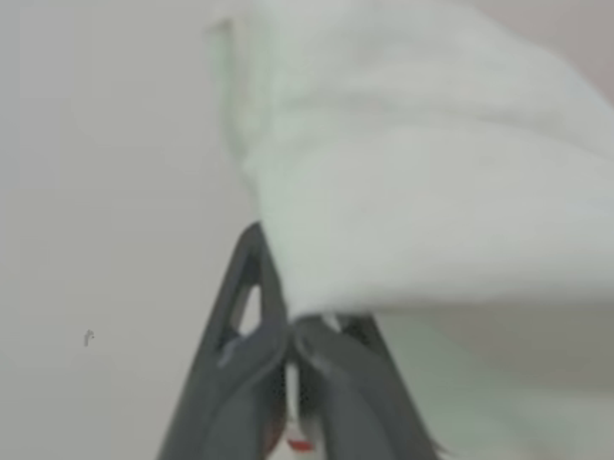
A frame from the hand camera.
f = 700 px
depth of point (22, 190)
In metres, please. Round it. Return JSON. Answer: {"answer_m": 0.33}
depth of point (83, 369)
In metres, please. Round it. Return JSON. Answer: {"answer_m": 0.36}
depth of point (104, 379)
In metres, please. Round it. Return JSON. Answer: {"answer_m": 0.36}
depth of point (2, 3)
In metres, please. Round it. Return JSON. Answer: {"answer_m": 0.31}
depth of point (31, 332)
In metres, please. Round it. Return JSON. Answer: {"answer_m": 0.34}
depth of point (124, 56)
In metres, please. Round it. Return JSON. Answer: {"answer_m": 0.32}
